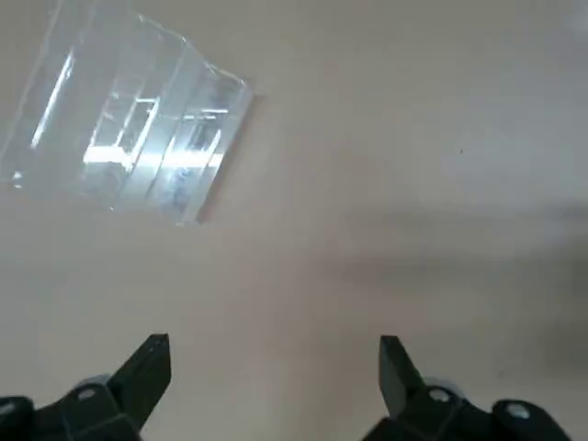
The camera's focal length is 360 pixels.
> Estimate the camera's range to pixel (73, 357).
It's 62.0 cm away.
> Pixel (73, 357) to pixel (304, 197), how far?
49.1 cm or so.
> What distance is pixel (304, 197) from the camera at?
I'd say 58.1 cm.
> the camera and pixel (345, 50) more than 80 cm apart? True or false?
false
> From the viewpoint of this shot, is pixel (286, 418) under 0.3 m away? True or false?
false
